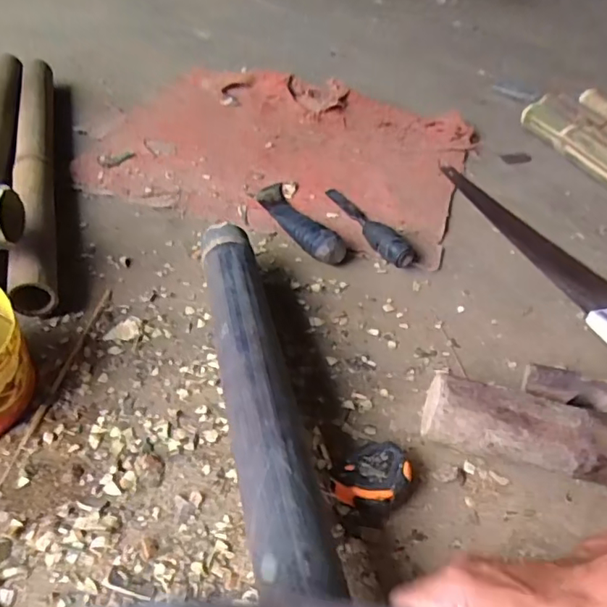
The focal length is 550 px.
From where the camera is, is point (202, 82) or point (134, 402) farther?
point (202, 82)

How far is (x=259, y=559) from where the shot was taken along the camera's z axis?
39.1cm

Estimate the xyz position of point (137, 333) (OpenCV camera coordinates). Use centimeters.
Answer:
(-18.7, 3.4, 62.5)

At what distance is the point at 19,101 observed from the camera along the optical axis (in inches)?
36.25

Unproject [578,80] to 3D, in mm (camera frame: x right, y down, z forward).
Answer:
(606, -491, 1218)

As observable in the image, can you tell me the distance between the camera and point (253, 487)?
42.1 cm

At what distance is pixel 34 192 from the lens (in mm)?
726

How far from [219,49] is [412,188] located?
28.77 inches

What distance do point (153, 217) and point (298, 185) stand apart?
0.22 meters

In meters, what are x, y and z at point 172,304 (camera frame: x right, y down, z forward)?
(-0.158, 0.001, 0.669)

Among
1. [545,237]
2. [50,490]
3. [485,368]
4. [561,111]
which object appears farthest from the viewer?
[561,111]

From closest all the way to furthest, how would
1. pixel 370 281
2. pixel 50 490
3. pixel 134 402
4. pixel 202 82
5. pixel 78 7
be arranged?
pixel 50 490
pixel 134 402
pixel 370 281
pixel 202 82
pixel 78 7

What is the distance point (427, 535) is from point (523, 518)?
0.09 m

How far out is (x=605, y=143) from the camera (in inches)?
35.72

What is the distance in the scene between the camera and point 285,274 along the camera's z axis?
0.72 metres

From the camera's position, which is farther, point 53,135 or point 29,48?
point 29,48

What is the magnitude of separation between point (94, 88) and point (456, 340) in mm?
861

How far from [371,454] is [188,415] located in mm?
189

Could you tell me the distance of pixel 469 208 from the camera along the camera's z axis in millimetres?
835

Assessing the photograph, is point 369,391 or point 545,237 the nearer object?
point 369,391

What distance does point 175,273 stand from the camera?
0.71 metres

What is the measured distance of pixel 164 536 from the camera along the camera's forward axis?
477 millimetres

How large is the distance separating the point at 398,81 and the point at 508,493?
39.51 inches
